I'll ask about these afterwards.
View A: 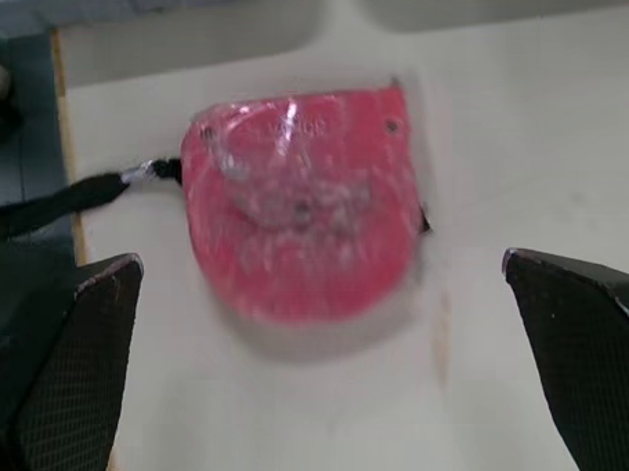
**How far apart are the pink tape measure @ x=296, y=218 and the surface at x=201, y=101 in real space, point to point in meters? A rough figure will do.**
about 0.04 m

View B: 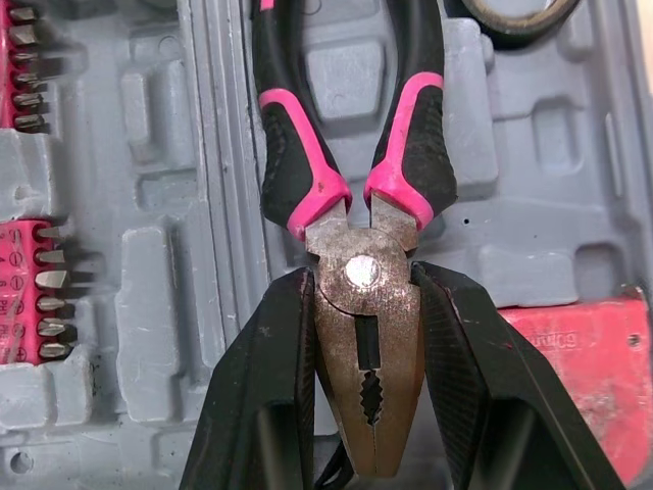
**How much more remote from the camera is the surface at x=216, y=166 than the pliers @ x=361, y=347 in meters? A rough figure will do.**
about 0.04 m

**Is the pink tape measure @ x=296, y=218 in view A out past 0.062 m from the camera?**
yes

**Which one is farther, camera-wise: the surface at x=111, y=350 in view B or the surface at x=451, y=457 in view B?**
the surface at x=111, y=350 in view B

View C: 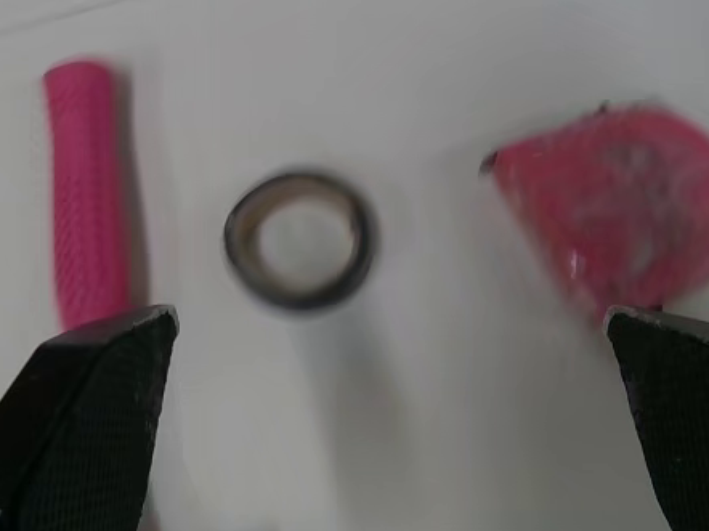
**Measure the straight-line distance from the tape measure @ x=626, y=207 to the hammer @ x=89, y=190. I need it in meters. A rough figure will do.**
about 0.15 m

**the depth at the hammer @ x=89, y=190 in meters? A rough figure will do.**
about 0.19 m

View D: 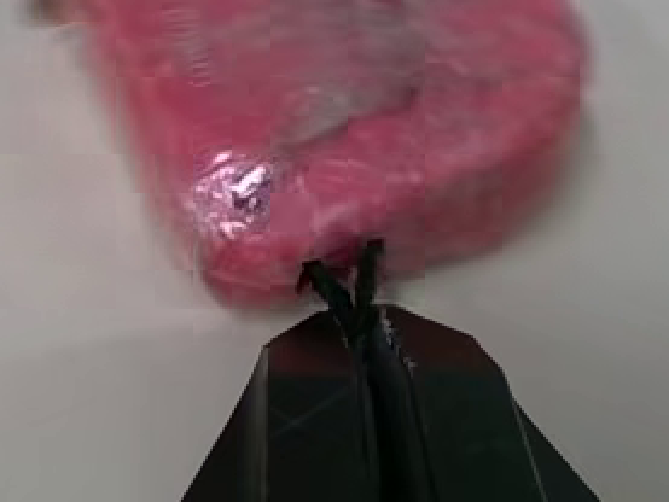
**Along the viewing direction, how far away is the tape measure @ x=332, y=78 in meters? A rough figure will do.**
about 0.10 m

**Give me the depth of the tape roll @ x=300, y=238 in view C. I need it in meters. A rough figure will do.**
about 0.19 m

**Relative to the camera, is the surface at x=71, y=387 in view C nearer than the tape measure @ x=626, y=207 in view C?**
yes

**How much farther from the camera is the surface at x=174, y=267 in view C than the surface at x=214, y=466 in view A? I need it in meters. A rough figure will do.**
0.05 m

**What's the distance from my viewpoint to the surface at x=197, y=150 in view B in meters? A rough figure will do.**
about 0.12 m

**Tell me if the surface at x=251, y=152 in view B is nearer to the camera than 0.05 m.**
no

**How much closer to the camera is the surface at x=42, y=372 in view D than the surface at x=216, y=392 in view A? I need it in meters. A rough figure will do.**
0.04 m

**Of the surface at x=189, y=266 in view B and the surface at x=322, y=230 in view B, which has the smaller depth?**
the surface at x=322, y=230 in view B

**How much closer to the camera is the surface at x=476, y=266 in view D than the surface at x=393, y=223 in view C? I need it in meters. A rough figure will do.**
0.09 m

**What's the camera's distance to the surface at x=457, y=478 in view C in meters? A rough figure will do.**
about 0.16 m

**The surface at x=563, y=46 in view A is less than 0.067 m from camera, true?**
no

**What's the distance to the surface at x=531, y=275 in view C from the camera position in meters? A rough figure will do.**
about 0.18 m

